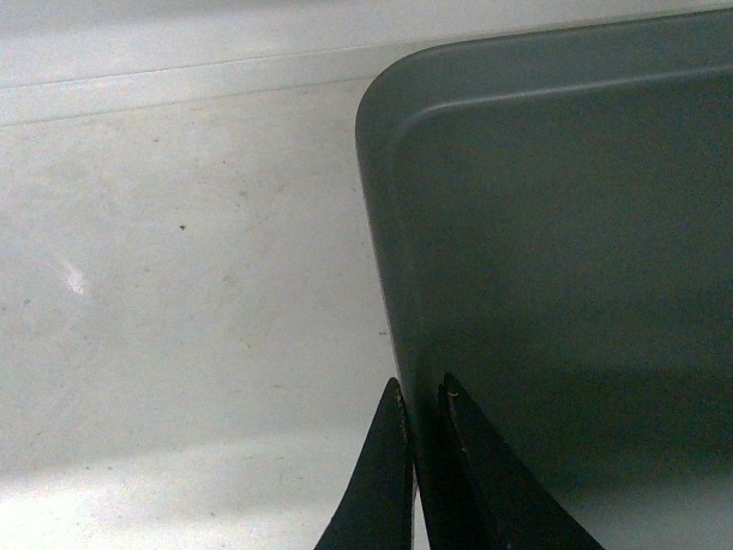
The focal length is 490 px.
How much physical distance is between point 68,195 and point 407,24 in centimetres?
20.6

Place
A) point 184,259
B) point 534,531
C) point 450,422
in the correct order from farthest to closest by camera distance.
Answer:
point 184,259, point 450,422, point 534,531

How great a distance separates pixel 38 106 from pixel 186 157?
0.101 metres

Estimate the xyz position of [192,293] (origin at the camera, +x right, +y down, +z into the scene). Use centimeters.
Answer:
(-7.5, 0.8, 20.7)

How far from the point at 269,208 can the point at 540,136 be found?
0.440 feet

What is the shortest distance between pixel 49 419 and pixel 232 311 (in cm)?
7.7

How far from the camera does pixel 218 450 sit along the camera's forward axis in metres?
0.170

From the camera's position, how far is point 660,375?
10.2 centimetres

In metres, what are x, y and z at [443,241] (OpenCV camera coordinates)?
(0.020, -0.009, 0.125)

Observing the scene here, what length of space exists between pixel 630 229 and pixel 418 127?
0.216 feet

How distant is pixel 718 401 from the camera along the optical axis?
9.9 centimetres

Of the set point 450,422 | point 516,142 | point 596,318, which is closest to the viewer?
point 450,422

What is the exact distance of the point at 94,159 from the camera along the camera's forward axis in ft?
0.867

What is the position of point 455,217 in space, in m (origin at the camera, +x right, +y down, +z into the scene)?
(0.023, -0.015, 0.129)

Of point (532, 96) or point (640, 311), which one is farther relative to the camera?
point (532, 96)

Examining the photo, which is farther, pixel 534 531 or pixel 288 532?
pixel 288 532

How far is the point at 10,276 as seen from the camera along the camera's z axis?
0.736 feet

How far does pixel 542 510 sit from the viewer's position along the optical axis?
0.064 m

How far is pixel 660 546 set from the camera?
0.086 m

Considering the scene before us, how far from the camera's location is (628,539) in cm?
8.6

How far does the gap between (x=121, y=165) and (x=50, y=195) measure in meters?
0.038

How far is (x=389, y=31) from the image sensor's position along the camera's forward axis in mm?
279

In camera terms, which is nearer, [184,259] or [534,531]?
[534,531]
